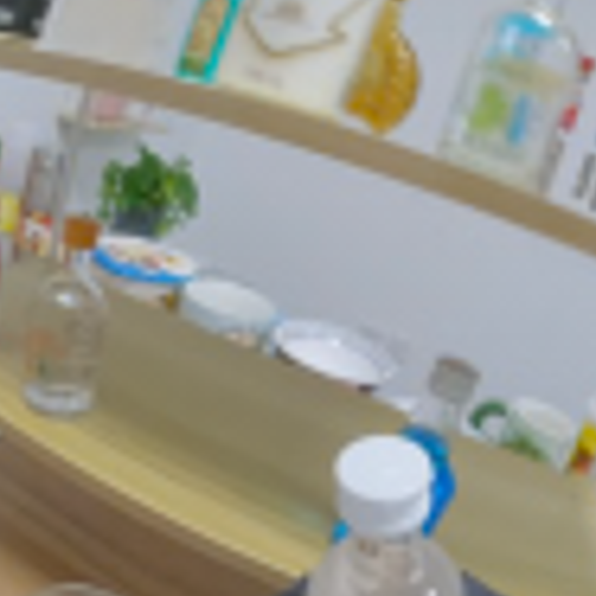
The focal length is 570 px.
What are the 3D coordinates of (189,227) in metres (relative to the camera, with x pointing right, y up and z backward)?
(-0.451, 0.287, -2.260)

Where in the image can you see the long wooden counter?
(182,432)

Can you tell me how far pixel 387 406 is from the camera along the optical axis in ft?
1.264

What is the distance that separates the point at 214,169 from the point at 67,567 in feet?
6.433

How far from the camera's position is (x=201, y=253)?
2.262m

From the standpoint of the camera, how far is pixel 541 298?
1882 mm

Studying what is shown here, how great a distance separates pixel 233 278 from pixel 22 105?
1173mm

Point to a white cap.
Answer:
[381,483]

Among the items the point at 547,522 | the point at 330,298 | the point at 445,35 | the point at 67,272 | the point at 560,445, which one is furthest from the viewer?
the point at 330,298

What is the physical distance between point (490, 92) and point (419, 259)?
1.863m

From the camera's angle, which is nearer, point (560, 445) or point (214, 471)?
point (214, 471)

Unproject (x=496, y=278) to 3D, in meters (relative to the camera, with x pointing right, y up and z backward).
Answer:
(0.707, 0.071, -1.919)

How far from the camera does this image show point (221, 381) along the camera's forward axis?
351 millimetres

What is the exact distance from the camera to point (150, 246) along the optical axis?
28.94 inches

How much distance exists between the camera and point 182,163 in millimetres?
1504

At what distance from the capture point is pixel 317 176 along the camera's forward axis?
6.718ft

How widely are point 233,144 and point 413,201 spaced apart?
0.731 metres

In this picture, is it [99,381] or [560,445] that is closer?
[99,381]

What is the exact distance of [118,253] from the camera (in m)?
0.678
